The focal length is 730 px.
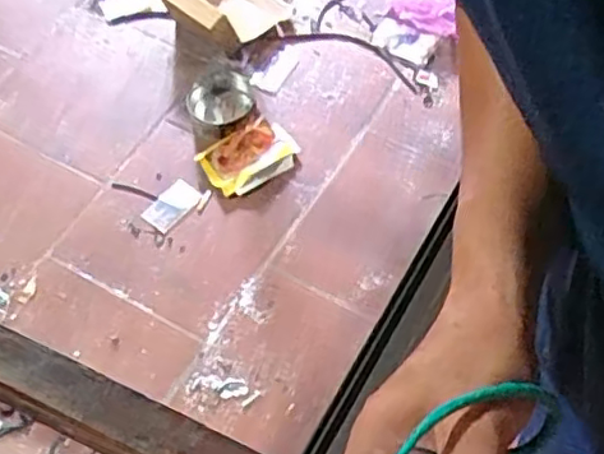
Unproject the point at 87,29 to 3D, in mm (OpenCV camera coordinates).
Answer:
(-520, -474, 1844)

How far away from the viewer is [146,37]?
1.821 meters

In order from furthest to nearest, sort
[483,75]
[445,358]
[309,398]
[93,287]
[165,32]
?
[165,32] → [93,287] → [309,398] → [483,75] → [445,358]

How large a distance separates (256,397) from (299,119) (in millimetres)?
644

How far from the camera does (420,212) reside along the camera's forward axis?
150.3cm

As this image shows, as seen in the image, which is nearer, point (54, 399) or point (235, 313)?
point (54, 399)

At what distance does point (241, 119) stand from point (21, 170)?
49.9 centimetres

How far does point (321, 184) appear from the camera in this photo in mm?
1569

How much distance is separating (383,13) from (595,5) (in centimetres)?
159.7

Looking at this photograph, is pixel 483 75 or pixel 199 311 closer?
pixel 483 75

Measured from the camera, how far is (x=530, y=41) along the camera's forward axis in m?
0.312

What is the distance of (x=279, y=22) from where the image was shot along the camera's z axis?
1.810 meters

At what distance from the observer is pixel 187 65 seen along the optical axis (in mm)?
1748

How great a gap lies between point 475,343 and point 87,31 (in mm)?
1712

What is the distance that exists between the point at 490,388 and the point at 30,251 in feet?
4.460

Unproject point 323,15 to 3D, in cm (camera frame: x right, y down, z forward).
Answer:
(5.3, -50.4, 182.0)

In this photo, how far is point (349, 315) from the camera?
1380 mm

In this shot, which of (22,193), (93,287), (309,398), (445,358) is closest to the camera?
(445,358)

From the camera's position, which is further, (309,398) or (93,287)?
(93,287)

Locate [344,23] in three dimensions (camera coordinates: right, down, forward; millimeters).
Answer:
(101, -482, 1806)

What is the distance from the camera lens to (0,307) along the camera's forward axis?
141.0 cm

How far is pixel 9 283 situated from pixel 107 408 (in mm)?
1105

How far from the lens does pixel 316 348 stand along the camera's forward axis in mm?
1348
